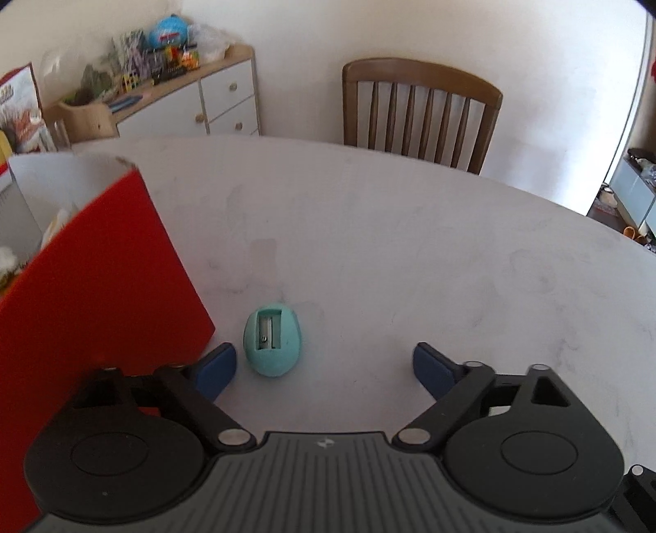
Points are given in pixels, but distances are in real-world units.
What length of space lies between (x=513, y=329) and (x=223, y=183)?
276 millimetres

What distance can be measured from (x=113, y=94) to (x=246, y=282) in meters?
0.78

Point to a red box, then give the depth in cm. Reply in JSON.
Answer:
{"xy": [94, 279], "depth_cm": 8.4}

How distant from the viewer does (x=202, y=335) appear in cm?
15.9

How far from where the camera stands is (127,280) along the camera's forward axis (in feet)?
0.33

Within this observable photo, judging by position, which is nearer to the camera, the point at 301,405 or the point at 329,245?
the point at 301,405

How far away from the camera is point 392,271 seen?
0.669 ft

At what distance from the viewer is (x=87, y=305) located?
82mm

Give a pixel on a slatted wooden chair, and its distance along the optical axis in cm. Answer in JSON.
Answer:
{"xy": [426, 116], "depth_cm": 78.4}

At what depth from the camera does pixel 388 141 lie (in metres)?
0.87

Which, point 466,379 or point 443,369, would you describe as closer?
point 466,379

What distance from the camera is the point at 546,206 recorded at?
261 millimetres

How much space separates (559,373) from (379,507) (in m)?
0.18

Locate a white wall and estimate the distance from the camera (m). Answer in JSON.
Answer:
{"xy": [308, 49], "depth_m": 0.770}

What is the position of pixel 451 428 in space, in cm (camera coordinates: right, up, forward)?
(3.0, -3.7, 6.2)

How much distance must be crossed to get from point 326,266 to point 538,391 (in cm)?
15.4

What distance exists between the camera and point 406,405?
0.14 meters

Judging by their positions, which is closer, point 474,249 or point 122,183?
point 122,183

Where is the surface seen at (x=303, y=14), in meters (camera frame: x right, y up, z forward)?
(-0.062, 0.777, 0.680)

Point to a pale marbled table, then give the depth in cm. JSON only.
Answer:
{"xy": [410, 254], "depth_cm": 21.4}

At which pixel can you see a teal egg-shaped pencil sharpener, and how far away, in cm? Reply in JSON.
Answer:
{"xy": [274, 339], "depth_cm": 14.9}

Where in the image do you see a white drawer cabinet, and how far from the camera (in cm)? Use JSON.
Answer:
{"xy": [197, 103], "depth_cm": 64.7}

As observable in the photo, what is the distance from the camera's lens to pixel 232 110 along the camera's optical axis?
81.1cm
